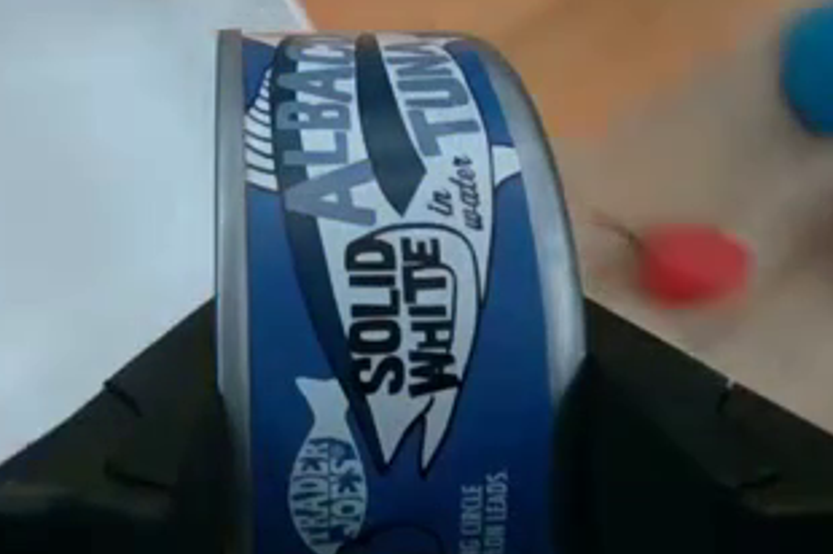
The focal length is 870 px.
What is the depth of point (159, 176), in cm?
34.2
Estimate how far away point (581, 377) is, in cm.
8.0
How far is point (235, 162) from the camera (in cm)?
8.5
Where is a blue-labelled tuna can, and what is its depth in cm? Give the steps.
Pixel: (399, 286)
Endpoints: (218, 332), (584, 332)
Size in pixels = 584 − 218 = 366 px
Real size ≈ 3.3 cm
Depth = focal length × real size ÷ size in pixels = 870 × 3.3 ÷ 366 = 7.8 cm
